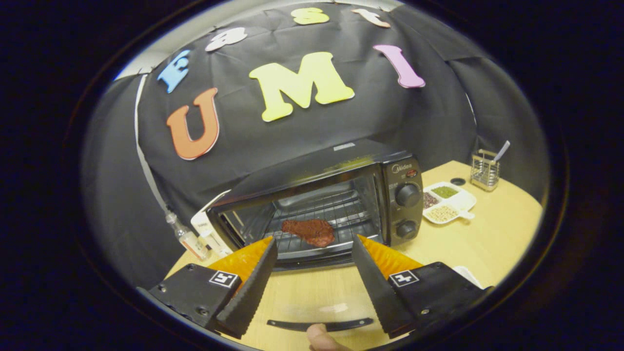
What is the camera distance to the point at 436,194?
326 mm

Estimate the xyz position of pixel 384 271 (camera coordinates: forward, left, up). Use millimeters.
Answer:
(77, -45, -71)

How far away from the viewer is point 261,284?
0.079 m

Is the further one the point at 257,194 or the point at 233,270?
the point at 257,194

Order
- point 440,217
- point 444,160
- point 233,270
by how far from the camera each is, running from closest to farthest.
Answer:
point 233,270 → point 440,217 → point 444,160

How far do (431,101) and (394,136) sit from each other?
32.3 cm

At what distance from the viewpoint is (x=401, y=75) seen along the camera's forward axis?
454 mm

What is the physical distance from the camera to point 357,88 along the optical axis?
499 millimetres

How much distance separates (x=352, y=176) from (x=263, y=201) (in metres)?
0.124

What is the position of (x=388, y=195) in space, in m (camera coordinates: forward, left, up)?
(0.192, -0.096, -0.028)

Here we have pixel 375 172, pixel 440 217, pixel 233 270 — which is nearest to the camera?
pixel 233 270

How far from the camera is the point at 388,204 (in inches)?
7.81

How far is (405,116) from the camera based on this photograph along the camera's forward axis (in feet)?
1.717

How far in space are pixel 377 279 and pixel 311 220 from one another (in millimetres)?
246

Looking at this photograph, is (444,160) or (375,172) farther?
(444,160)

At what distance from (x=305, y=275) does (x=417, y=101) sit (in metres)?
0.795

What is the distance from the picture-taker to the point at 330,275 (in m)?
0.233

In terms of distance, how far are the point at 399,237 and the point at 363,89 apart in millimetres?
582

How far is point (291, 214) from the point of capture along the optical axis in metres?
0.413

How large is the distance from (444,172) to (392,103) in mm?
366

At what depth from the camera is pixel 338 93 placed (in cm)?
50.9

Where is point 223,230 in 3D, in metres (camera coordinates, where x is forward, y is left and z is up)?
(0.223, 0.163, -0.106)

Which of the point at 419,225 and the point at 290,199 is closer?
the point at 419,225
